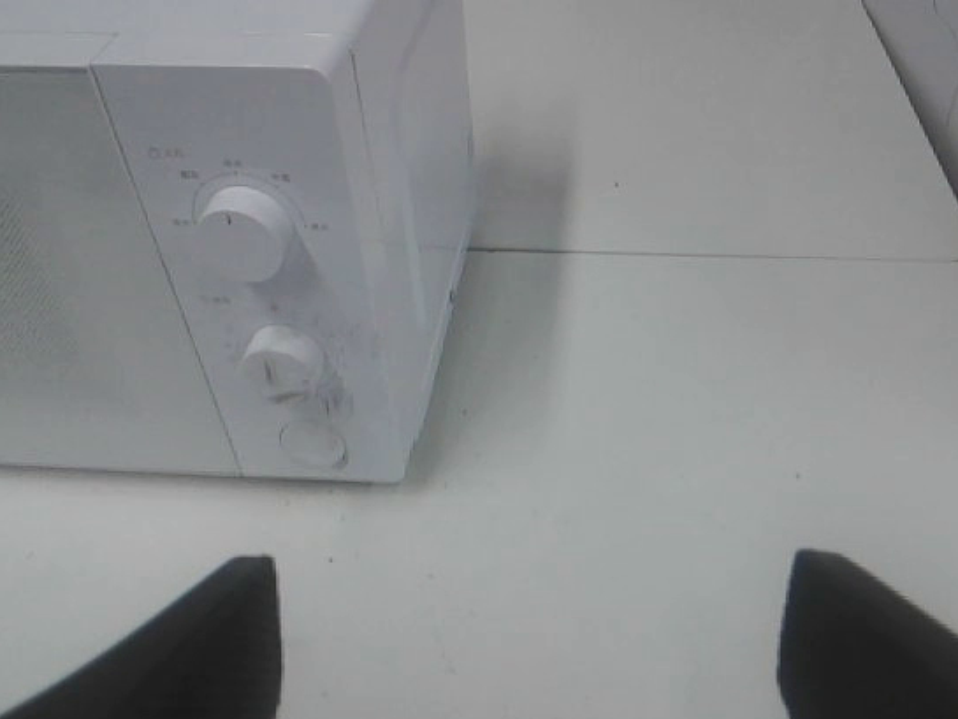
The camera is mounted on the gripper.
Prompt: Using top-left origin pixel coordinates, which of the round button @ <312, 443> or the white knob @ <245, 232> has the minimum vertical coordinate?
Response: the white knob

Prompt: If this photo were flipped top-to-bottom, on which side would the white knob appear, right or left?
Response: left

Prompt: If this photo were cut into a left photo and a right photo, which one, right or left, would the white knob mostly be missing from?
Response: right

